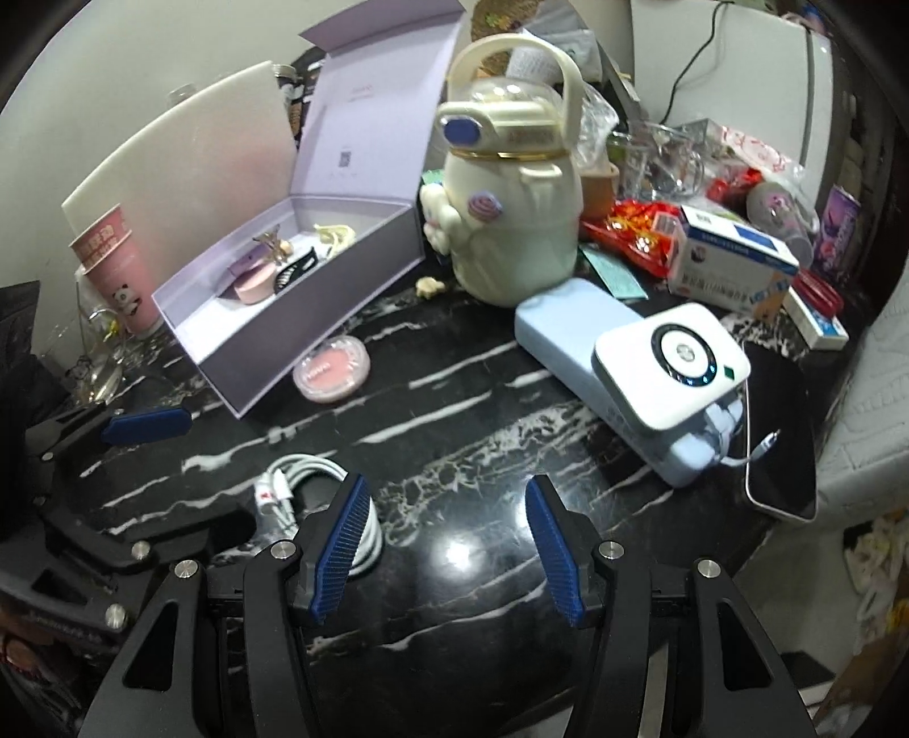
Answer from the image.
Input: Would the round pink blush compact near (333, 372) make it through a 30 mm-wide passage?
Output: no
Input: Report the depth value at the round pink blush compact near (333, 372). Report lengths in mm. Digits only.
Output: 231
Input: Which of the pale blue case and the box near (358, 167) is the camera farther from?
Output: box
